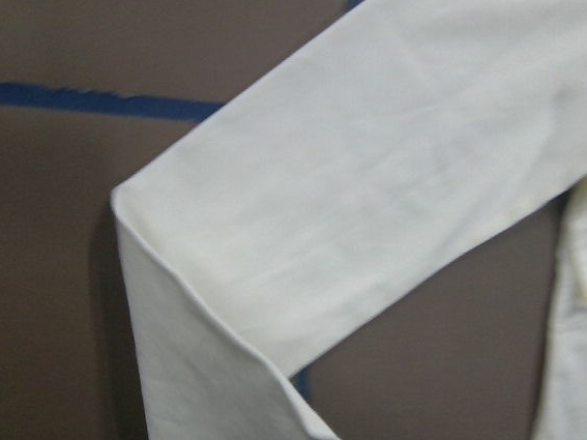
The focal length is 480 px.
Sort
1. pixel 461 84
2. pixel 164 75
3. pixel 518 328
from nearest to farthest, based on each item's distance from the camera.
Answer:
pixel 164 75 < pixel 461 84 < pixel 518 328

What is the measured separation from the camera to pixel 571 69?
0.849ft

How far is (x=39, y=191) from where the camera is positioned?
0.217m

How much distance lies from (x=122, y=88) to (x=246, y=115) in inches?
2.23

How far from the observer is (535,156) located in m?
0.260

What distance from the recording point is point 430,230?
0.249 meters

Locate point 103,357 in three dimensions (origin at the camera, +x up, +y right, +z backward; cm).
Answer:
(-6.4, -8.8, -22.3)

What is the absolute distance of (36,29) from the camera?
0.212m

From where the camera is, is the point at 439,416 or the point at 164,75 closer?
the point at 164,75

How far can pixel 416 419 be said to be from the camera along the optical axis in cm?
26.2

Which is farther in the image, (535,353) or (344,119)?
(535,353)

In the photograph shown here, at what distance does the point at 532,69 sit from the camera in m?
0.254

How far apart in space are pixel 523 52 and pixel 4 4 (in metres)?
0.248

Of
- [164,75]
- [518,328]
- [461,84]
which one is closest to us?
[164,75]

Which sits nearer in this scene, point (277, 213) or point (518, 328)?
point (277, 213)

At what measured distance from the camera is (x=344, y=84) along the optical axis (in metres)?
0.236

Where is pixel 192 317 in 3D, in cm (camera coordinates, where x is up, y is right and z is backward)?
(-4.2, -4.4, -20.7)

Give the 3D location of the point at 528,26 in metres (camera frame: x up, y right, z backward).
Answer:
(0.102, 0.123, -0.253)

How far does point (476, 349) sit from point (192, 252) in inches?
6.47

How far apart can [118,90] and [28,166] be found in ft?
0.170

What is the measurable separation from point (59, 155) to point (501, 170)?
219 mm

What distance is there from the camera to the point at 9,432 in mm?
218

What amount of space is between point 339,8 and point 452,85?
69 mm
